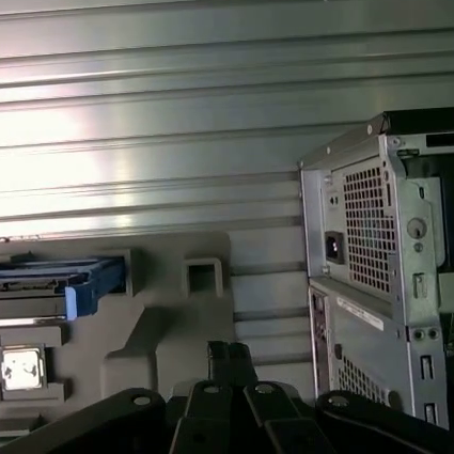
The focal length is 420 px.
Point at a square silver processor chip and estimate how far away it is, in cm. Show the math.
Location: (22, 362)
Opposite edges: (1, 368), (43, 368)
Size in the image = 43 − 1 = 42 px
Actual size ≈ 3.4 cm
Distance from the camera = focal length × actual size ÷ size in the image = 420 × 3.4 ÷ 42 = 34.0 cm
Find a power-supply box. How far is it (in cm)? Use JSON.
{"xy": [420, 200], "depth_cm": 19.8}
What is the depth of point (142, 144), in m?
0.374
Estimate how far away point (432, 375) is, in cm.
19.5
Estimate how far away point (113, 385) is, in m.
0.220
